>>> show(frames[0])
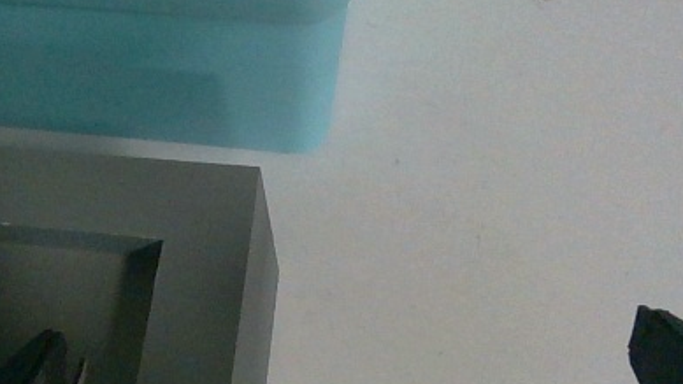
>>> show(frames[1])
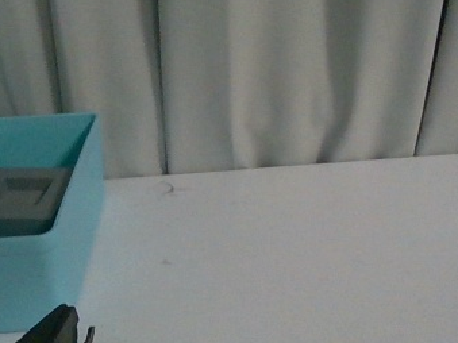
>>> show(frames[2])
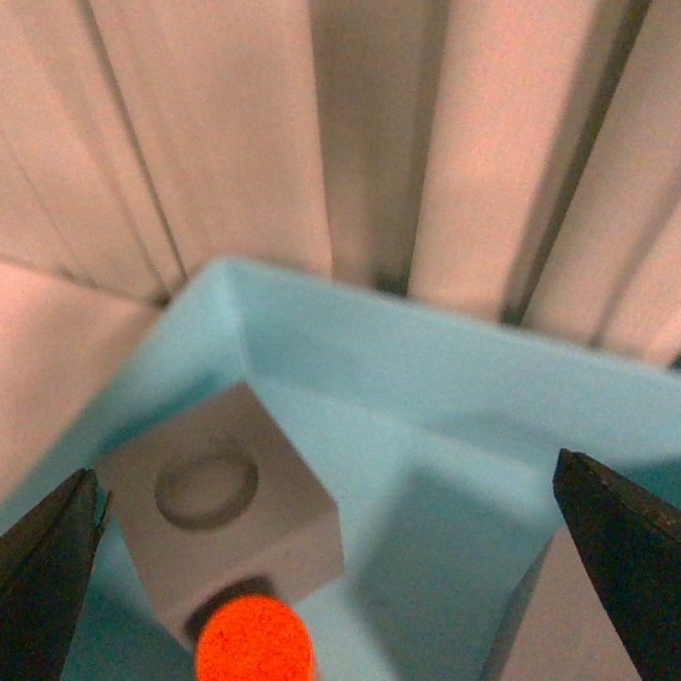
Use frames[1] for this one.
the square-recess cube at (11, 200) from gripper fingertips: 44 centimetres
